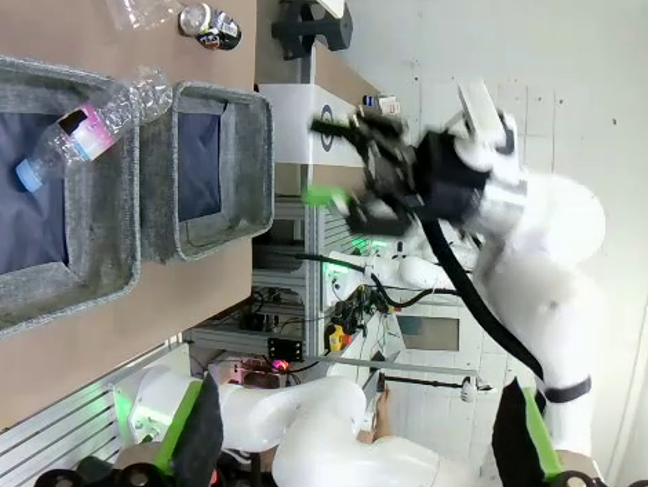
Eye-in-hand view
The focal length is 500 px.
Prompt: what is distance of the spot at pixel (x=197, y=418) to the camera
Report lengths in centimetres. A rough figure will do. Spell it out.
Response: twelve centimetres

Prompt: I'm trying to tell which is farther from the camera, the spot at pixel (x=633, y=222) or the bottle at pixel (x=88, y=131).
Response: the spot at pixel (x=633, y=222)

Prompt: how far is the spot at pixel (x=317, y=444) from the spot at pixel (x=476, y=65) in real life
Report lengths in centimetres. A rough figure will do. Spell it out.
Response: three hundred centimetres

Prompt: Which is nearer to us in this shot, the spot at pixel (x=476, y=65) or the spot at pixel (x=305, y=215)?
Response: the spot at pixel (x=305, y=215)

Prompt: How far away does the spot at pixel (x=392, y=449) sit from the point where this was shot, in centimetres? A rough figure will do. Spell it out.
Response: seventy-one centimetres

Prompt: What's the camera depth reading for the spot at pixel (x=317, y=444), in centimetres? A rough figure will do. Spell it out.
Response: sixty-nine centimetres

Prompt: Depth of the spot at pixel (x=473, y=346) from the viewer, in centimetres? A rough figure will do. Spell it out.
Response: three hundred ten centimetres

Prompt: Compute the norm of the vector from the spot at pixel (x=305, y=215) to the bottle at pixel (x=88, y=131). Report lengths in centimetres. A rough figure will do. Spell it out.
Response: one hundred forty-four centimetres

